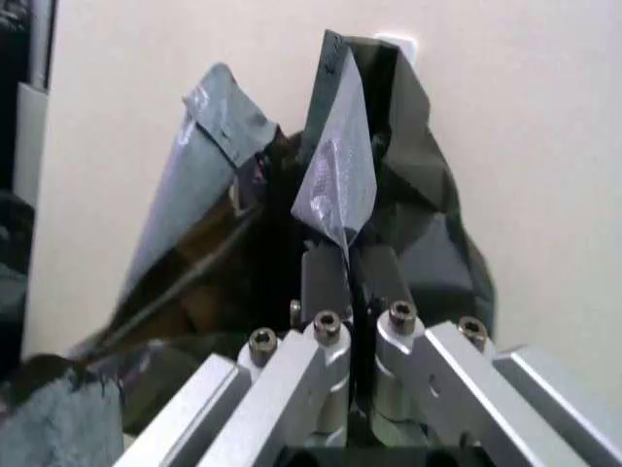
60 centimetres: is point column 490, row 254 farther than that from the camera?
no
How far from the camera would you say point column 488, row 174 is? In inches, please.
11.9 inches
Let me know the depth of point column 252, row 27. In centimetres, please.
40.2 centimetres
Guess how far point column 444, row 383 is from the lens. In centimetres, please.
7.2 centimetres
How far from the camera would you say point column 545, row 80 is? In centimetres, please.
28.2 centimetres
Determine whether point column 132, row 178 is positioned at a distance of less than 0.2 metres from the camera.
no
